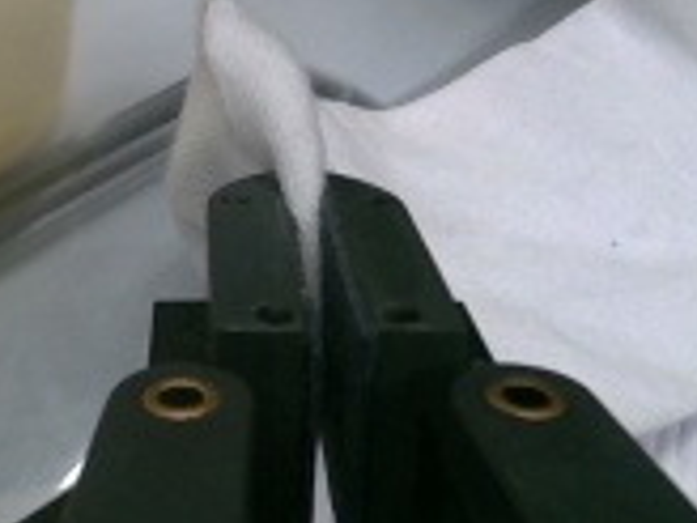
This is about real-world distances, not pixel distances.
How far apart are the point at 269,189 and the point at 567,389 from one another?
4.0cm

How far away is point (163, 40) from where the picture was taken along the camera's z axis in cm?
20.7

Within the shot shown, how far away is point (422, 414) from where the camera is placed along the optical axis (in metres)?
0.077

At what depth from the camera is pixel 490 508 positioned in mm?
67

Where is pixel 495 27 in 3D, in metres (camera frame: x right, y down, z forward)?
(0.035, -0.058, 0.234)

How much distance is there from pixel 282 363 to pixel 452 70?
157 mm

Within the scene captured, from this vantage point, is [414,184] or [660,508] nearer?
[660,508]

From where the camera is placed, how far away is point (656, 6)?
0.209 metres

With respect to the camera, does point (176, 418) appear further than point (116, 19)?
No

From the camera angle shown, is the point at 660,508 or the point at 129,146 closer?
the point at 660,508

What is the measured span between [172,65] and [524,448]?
0.155 meters

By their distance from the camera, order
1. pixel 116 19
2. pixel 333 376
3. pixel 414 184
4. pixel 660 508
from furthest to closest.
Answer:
pixel 116 19, pixel 414 184, pixel 333 376, pixel 660 508

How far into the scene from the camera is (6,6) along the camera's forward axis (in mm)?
143

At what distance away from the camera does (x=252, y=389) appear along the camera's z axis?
7.7 centimetres

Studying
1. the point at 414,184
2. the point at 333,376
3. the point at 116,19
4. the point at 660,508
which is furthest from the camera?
the point at 116,19

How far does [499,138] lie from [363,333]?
12.3 cm

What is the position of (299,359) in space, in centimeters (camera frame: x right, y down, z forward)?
(-0.4, 0.8, 7.7)

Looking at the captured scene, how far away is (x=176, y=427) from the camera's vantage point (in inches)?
2.66

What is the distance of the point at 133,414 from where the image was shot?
0.068 meters

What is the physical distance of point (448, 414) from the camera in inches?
2.85

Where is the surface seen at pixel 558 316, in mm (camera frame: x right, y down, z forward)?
(35, 9, 167)
